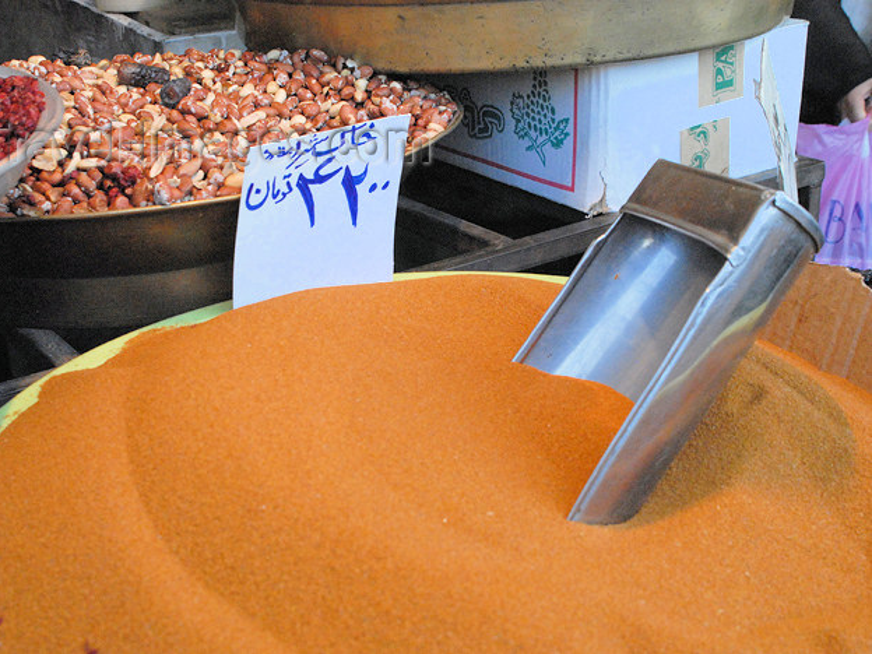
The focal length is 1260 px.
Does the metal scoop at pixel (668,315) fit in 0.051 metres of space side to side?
No.
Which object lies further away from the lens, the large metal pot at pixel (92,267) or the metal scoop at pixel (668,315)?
The large metal pot.
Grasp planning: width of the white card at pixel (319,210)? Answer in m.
0.137 metres.
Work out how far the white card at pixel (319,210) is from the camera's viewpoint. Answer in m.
0.917 metres.
